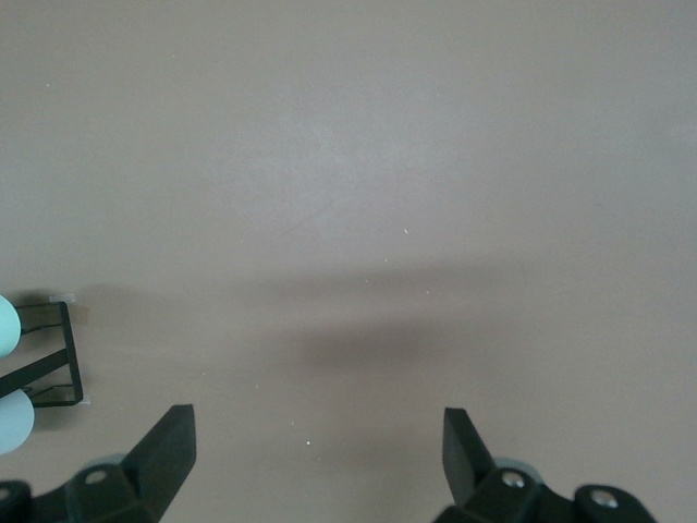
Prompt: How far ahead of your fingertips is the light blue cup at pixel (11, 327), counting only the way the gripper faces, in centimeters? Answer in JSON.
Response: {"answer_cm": 26.8}

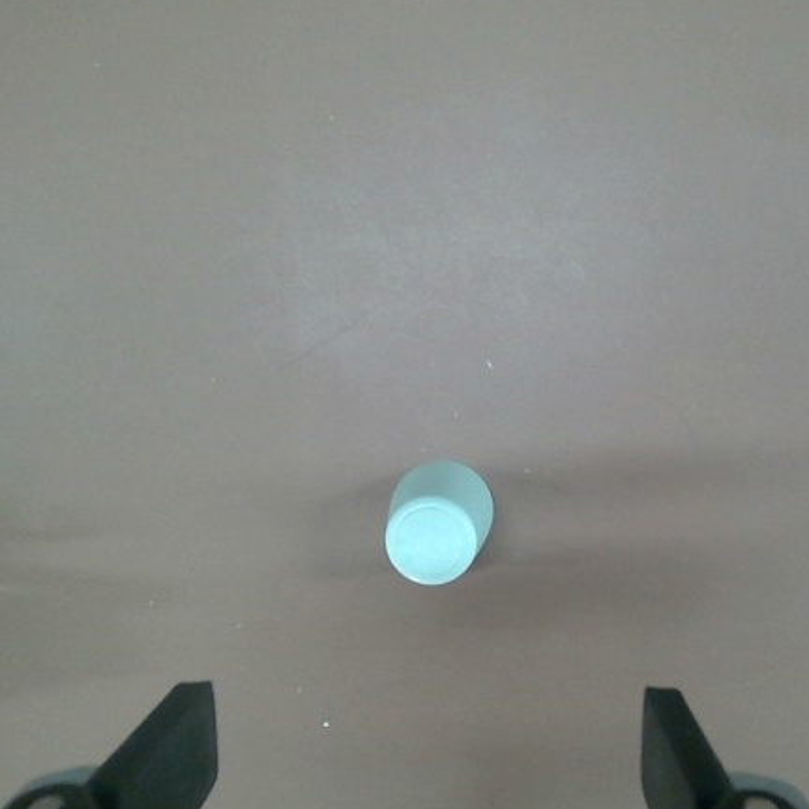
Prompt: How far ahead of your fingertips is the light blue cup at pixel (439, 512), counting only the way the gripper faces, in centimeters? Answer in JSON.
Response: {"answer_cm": 27.2}

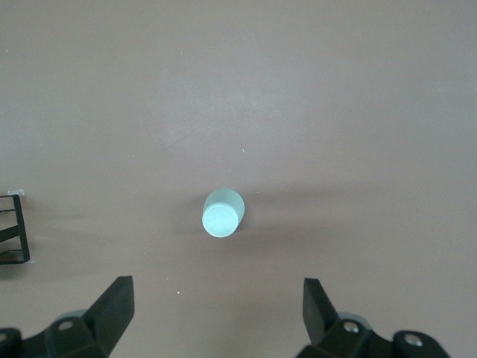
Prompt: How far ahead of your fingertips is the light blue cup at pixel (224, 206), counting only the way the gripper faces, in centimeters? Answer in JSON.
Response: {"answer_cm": 27.6}

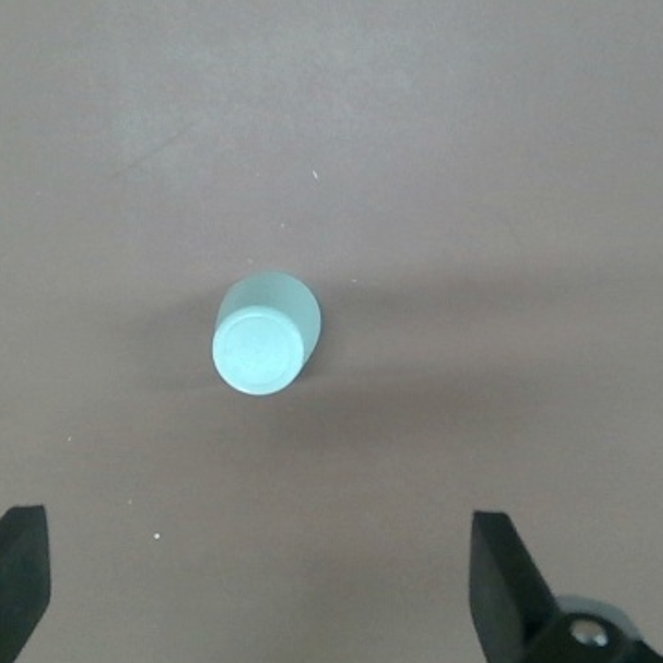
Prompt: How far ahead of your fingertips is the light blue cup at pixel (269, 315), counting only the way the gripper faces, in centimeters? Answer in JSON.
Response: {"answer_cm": 26.8}

